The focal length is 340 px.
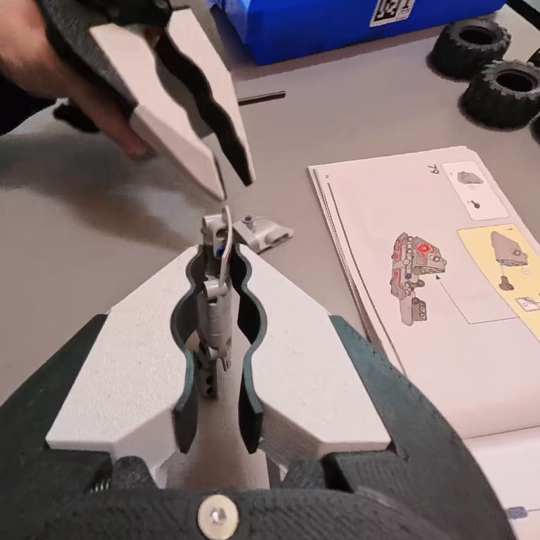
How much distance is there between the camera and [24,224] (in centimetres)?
22.6

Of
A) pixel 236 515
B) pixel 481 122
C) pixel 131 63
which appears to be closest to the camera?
pixel 236 515

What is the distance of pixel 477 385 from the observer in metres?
0.192

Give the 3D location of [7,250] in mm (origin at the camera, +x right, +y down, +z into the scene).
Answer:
(-185, -13, 214)

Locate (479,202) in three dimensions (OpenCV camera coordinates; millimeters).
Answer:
(143, -46, 269)

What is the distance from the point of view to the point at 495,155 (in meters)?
0.297

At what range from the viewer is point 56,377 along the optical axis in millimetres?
68

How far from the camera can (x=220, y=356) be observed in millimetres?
160

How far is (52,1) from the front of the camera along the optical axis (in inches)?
5.74

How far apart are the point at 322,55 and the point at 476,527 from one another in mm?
384

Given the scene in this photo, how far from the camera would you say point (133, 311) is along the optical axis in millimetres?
90

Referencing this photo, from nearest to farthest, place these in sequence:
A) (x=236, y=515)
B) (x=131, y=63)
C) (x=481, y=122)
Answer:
(x=236, y=515) < (x=131, y=63) < (x=481, y=122)

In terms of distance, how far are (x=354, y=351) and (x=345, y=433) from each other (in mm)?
23

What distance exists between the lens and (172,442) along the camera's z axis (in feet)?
0.227

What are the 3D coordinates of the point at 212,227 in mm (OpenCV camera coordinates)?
(-24, -17, 135)

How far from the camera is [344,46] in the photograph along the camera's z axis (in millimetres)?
360

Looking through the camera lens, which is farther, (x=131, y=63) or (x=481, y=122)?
(x=481, y=122)

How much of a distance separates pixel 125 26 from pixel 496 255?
0.865ft

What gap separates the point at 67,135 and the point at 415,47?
33.8cm

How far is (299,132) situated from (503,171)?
0.153 meters

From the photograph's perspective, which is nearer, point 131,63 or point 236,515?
point 236,515
